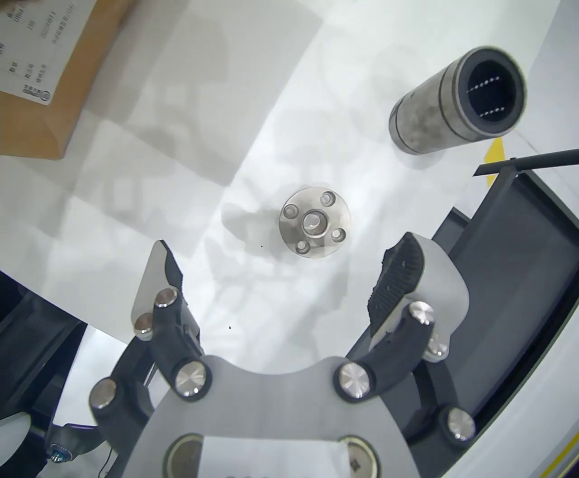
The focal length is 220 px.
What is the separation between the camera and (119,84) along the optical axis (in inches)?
6.44

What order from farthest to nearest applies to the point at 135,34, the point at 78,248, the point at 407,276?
the point at 78,248 → the point at 135,34 → the point at 407,276

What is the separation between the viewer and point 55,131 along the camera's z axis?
15.5 cm

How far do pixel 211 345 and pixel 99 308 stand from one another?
112 mm

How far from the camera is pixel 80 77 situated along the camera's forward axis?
151mm

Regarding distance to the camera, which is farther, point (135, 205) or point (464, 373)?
point (464, 373)

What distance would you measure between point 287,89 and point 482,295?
0.56 m

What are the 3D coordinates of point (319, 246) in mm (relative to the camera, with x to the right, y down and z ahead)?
(30, 12, 180)

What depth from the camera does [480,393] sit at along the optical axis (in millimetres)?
469

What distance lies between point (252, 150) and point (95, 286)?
19.1 centimetres

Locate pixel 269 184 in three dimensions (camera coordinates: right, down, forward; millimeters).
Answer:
(-11, -39, 181)

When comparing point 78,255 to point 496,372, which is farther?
point 496,372

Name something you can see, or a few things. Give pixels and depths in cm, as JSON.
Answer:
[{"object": "metal cylinder", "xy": [453, 103], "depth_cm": 10.9}, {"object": "metal disc", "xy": [314, 223], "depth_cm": 17.7}]

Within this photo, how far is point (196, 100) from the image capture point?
0.17 meters

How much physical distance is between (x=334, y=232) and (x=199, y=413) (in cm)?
14.9

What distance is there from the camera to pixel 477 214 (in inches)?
16.37

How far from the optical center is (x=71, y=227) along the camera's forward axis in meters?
0.18

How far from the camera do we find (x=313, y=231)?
178 millimetres
